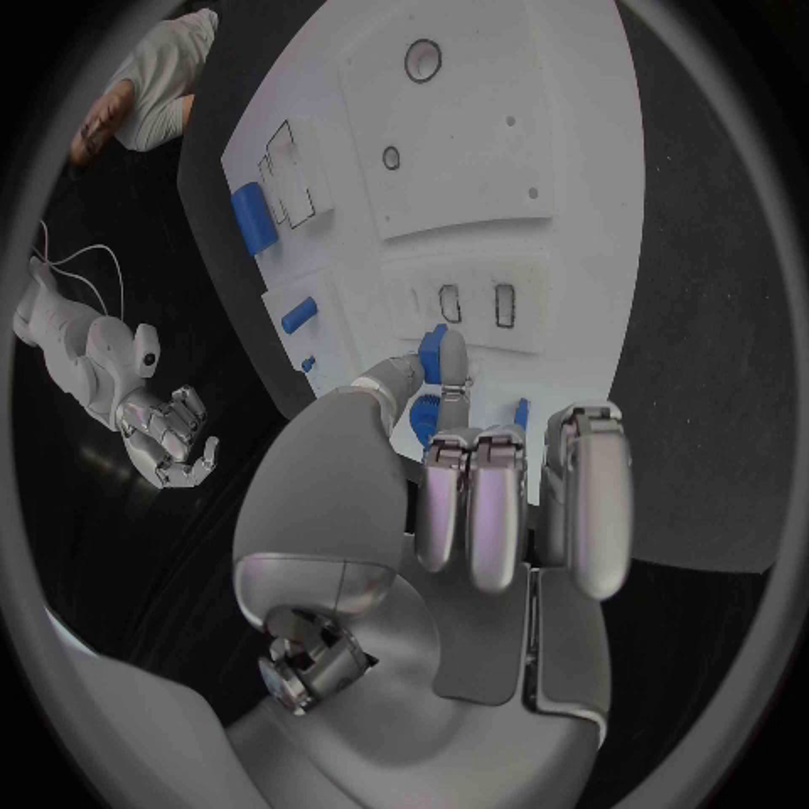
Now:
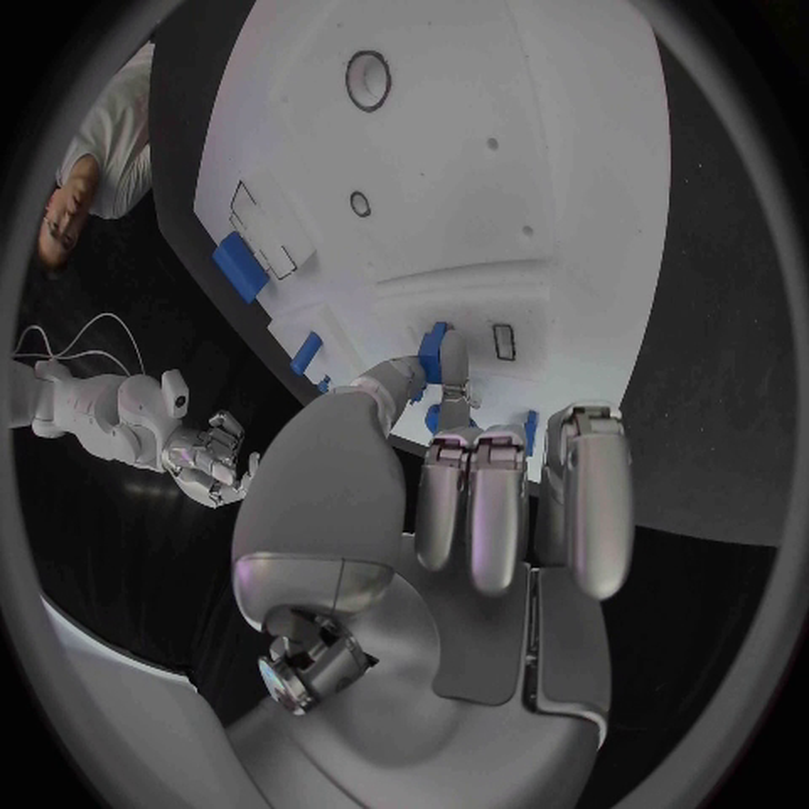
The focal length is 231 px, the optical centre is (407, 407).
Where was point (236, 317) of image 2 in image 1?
[229, 291]
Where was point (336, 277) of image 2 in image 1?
[347, 238]
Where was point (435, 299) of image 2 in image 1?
[443, 258]
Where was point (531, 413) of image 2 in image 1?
[523, 401]
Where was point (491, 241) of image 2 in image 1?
[502, 200]
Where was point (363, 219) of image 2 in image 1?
[391, 172]
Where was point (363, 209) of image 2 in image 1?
[393, 163]
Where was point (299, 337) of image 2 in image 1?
[292, 302]
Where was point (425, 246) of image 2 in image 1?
[443, 202]
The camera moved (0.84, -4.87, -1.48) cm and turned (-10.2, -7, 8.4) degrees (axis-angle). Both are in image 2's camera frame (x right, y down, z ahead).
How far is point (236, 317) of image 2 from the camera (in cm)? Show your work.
Match in image 1: (229, 291)
Lens distortion: too large to triangulate
Estimated depth ≈ 34.9 cm
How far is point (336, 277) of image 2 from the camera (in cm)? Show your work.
Match in image 1: (347, 238)
Lens distortion: too large to triangulate
Estimated depth ≈ 16.0 cm
